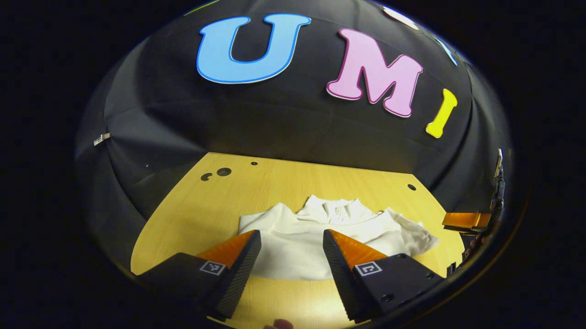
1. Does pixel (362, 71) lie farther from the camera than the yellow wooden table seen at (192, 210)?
no
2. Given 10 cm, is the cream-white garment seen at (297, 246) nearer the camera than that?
no
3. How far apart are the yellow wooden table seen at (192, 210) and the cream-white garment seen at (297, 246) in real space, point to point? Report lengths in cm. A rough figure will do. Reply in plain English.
The cream-white garment seen at (297, 246) lies at a distance from the yellow wooden table seen at (192, 210) of about 30 cm.
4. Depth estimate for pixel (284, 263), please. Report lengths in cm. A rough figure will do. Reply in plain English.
The estimated depth of pixel (284, 263) from the camera is 24 cm.
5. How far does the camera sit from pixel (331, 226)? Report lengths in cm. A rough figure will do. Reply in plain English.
The range from the camera to pixel (331, 226) is 34 cm.
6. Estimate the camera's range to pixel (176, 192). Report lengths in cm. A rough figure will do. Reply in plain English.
Pixel (176, 192) is at a depth of 36 cm.
